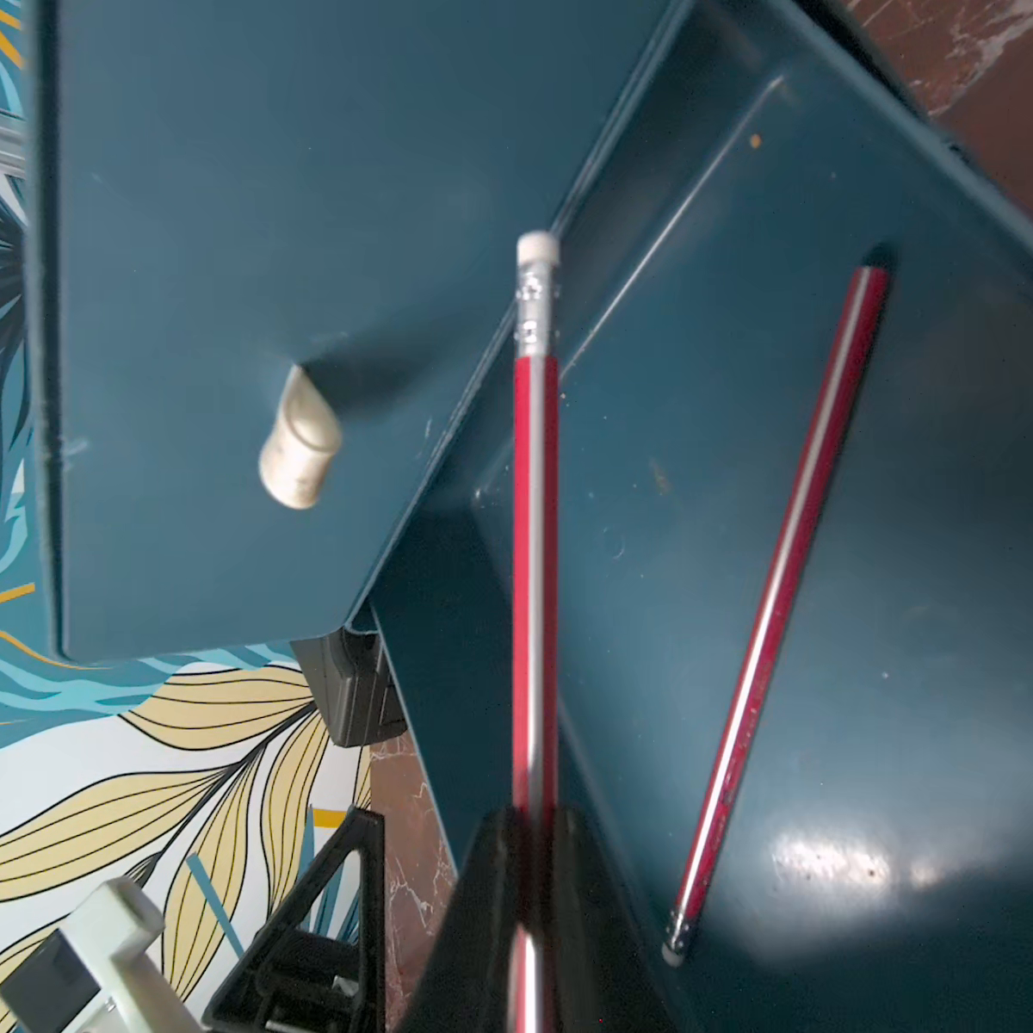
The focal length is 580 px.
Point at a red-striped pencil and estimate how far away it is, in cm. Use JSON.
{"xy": [868, 288], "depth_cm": 12.8}
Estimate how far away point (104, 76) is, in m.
0.07
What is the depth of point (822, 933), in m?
0.14
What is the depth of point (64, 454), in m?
0.11
